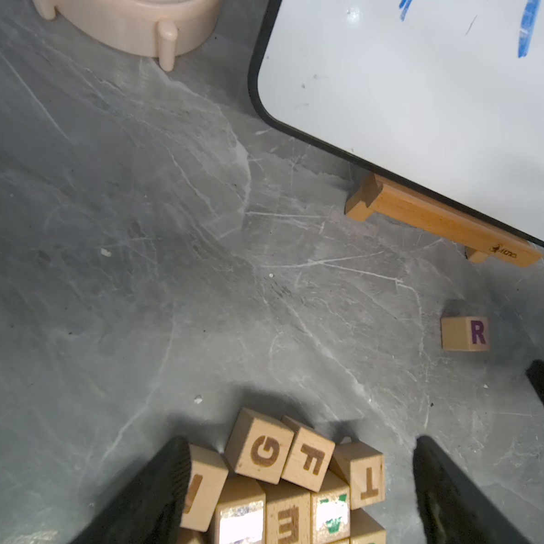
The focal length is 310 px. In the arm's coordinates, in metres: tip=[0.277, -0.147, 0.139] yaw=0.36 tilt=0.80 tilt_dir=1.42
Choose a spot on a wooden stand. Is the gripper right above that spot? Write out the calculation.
Wooden stand: at (384, 198)
Spot straight below the gripper: (222, 395)
Offset right in the picture ~ 0.093 m
Offset up in the picture ~ 0.126 m
Picture right, in the arm's axes = (cos(yaw), sin(yaw)) = (cos(0.36), sin(0.36)) = (0.936, 0.352)
Picture up, in the arm's axes = (-sin(yaw), cos(yaw)) = (-0.352, 0.936)
Move = offset right * picture right + offset up * picture up = 0.093 * (0.936, 0.352) + 0.126 * (-0.352, 0.936) = (0.043, 0.151) m
New position = tip + move = (0.277, -0.147) + (0.043, 0.151) = (0.320, 0.004) m
Distance to move = sqrt(0.043**2 + 0.151**2) = 0.157 m
Lined up (within 0.02 m)? 0.157 >= 0.02, so no
